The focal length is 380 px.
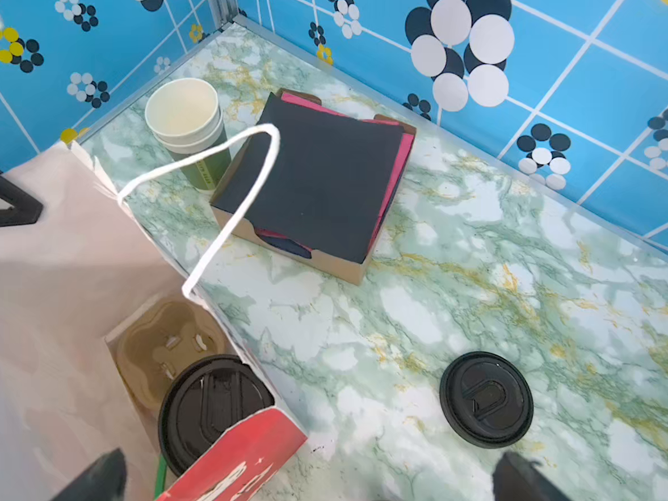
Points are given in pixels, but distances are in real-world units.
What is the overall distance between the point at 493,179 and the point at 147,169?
50.5cm

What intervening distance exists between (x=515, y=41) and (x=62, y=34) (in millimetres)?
614

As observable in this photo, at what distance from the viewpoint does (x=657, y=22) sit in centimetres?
38.8

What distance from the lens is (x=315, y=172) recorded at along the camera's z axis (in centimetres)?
50.0

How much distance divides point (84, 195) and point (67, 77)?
0.445m

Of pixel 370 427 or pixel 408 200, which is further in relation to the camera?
pixel 408 200

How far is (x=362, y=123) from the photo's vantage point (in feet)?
1.774

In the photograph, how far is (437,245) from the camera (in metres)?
0.514

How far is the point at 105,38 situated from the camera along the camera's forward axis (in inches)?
22.78

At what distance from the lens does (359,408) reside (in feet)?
1.366

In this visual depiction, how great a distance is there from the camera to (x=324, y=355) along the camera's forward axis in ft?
1.444

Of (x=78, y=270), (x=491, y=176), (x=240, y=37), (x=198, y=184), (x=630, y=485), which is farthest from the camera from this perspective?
(x=240, y=37)

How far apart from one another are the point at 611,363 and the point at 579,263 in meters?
0.118

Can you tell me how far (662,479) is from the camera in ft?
1.332

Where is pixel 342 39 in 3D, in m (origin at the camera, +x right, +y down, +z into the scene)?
(0.011, -0.316, 0.623)

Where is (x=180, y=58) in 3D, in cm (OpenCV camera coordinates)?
(-29.6, -34.3, 71.0)

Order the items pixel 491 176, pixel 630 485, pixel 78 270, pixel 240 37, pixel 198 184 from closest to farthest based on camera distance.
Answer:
pixel 78 270 < pixel 630 485 < pixel 198 184 < pixel 491 176 < pixel 240 37

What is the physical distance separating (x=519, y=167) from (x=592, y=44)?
17.5 centimetres

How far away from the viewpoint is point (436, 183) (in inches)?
22.04

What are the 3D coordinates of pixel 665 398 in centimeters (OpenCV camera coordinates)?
(35.3, 14.9, 44.3)

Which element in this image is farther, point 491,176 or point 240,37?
point 240,37

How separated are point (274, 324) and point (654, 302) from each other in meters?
0.453
